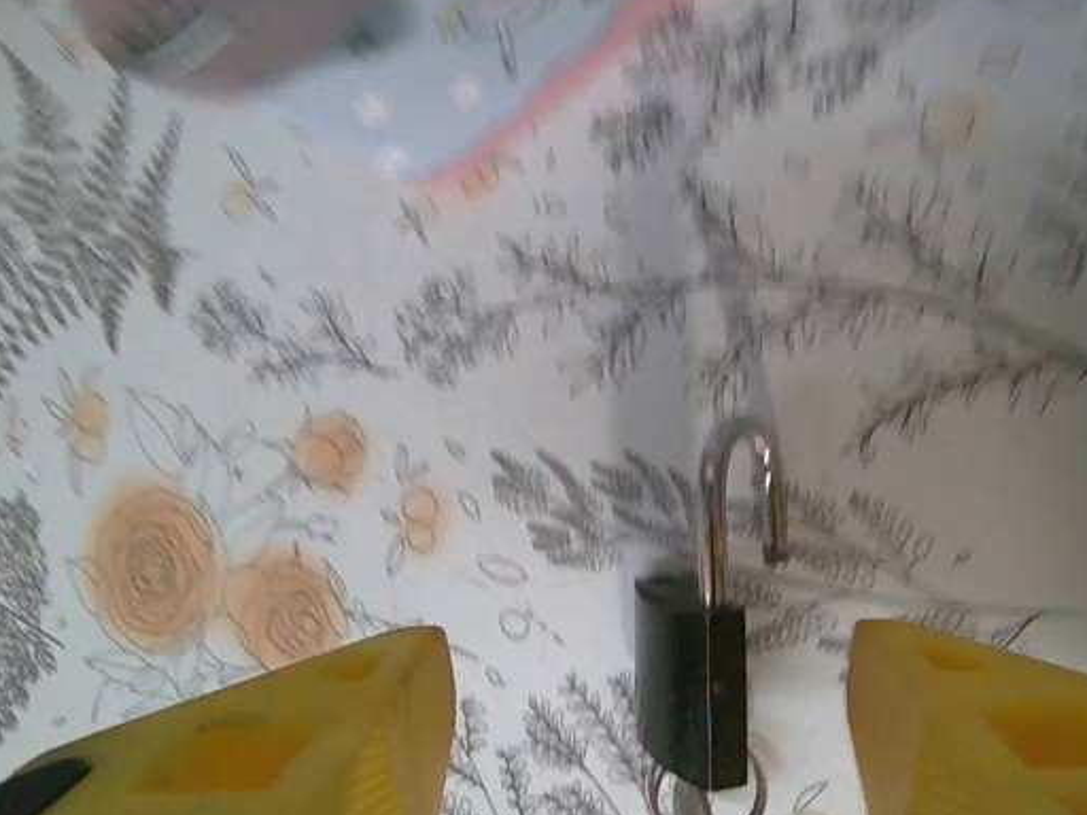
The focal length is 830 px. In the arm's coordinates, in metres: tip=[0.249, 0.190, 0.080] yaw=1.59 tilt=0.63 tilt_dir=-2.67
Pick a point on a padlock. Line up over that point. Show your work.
Padlock: at (693, 680)
Where the gripper would land: (754, 579)
Error right in the image ≈ -0.007 m
Error up in the image ≈ -0.014 m
Image right, in the arm's axes = (cos(yaw), sin(yaw)) = (cos(1.59), sin(1.59)) = (-0.019, 1.000)
Image up, in the arm's axes = (-sin(yaw), cos(yaw)) = (-1.000, -0.019)
Move = error right · image right + error up · image up = -0.007 · (-0.019, 1.000) + (-0.014) · (-1.000, -0.019) = (0.014, -0.007) m
Target = tip + move = (0.249, 0.190) + (0.014, -0.007) = (0.263, 0.183) m
Length of the move = √(0.014² + (-0.007)²) = 0.016 m
Already lined up (within 0.02 m)? 0.016 < 0.02, so yes
